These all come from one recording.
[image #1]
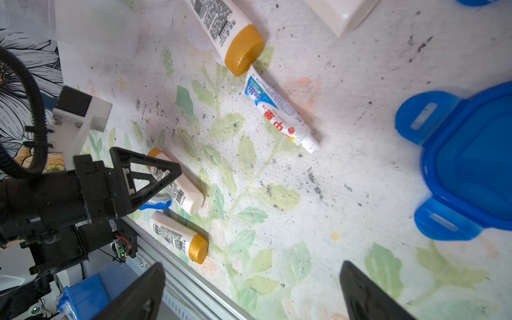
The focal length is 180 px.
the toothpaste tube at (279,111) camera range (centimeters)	18
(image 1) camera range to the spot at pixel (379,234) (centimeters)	16
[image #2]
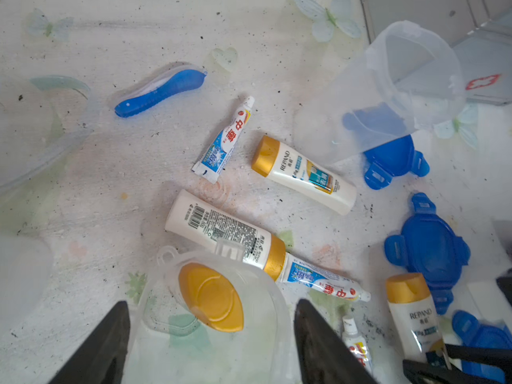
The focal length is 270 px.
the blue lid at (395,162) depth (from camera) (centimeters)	37
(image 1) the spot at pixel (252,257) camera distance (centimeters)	25
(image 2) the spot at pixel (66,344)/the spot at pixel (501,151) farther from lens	spot at pixel (501,151)
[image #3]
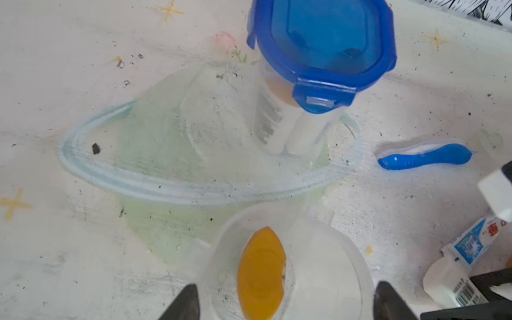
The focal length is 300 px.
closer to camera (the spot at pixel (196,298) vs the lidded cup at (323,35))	spot at pixel (196,298)
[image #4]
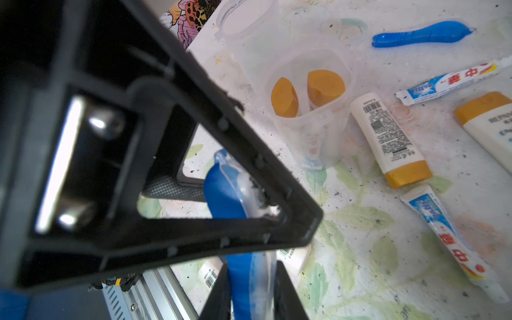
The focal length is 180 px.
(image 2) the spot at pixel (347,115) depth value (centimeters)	25
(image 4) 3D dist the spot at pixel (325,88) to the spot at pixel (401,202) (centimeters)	16
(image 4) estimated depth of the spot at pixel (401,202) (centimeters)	21
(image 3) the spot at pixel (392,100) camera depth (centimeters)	32
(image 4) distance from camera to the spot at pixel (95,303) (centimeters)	33
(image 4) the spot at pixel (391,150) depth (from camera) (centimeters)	21
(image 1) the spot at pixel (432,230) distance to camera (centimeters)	14
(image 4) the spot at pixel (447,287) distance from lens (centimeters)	17
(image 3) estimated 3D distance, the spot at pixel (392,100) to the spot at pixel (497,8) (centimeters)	24
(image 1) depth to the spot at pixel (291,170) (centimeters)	19
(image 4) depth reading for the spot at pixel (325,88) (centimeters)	16
